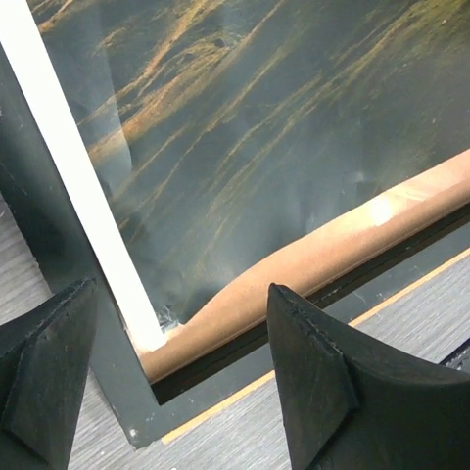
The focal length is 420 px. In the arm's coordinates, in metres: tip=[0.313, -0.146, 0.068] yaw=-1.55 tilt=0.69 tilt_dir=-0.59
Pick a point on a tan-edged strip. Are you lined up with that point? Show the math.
Tan-edged strip: pixel (460, 257)
Going straight down, the gripper lands at: (142, 252)
Offset right in the picture ≈ 0.248 m
Offset up in the picture ≈ -0.047 m
Picture right, in the arm's axes = (cos(yaw), sin(yaw)) = (cos(-1.55), sin(-1.55)) = (0.021, -1.000)
Picture up, in the arm's axes = (-sin(yaw), cos(yaw)) = (1.000, 0.021)
Move = offset right · picture right + offset up · picture up = 0.248 · (0.021, -1.000) + (-0.047) · (1.000, 0.021) = (-0.042, -0.249) m
Goal = tip + move = (0.313, -0.146) + (-0.042, -0.249) = (0.271, -0.395) m
Distance to move = √((-0.042)² + (-0.249)²) = 0.253 m
Lined up (within 0.02 m)? 0.253 ≥ 0.02, so no
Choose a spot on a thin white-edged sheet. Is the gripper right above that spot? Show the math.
Thin white-edged sheet: pixel (128, 304)
Going straight down, the gripper lands at: (142, 252)
Offset right in the picture ≈ -0.009 m
Offset up in the picture ≈ -0.020 m
Picture right, in the arm's axes = (cos(yaw), sin(yaw)) = (cos(-1.55), sin(-1.55)) = (0.021, -1.000)
Picture up, in the arm's axes = (-sin(yaw), cos(yaw)) = (1.000, 0.021)
Move = offset right · picture right + offset up · picture up = -0.009 · (0.021, -1.000) + (-0.020) · (1.000, 0.021) = (-0.020, 0.009) m
Goal = tip + move = (0.313, -0.146) + (-0.020, 0.009) = (0.293, -0.137) m
Distance to move = √((-0.020)² + 0.009²) = 0.022 m
Lined up (within 0.02 m)? 0.022 ≥ 0.02, so no
